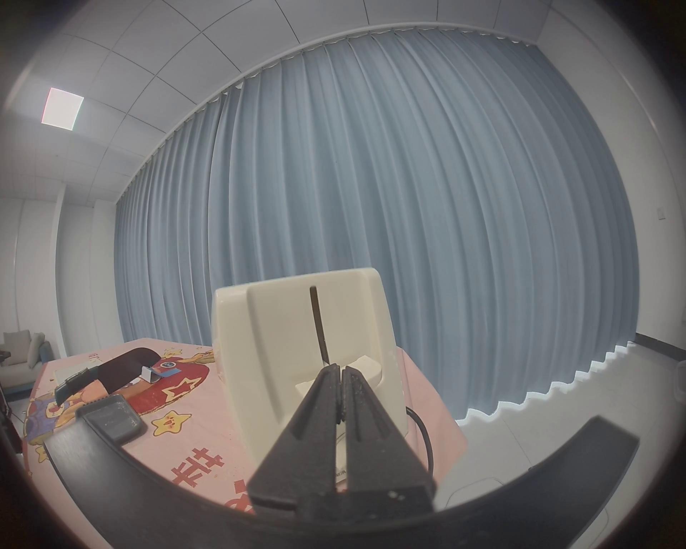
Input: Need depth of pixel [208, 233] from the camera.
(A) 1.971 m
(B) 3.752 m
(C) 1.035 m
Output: C
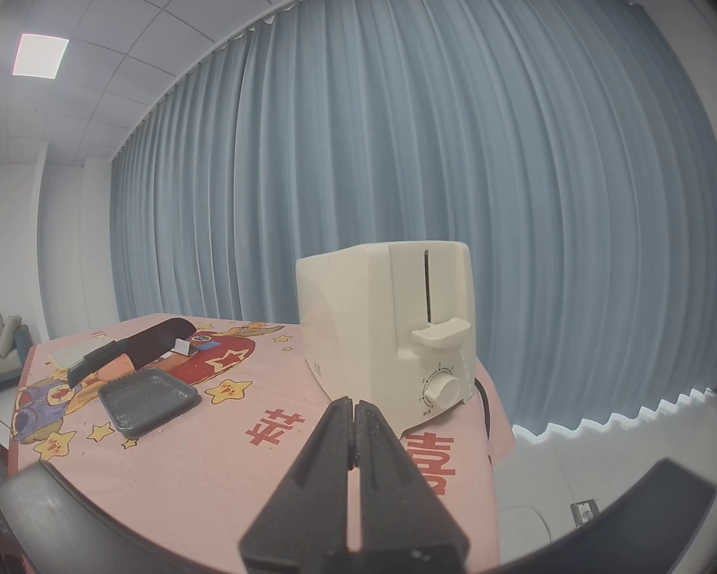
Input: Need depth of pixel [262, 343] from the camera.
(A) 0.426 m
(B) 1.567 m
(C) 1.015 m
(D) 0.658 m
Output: A
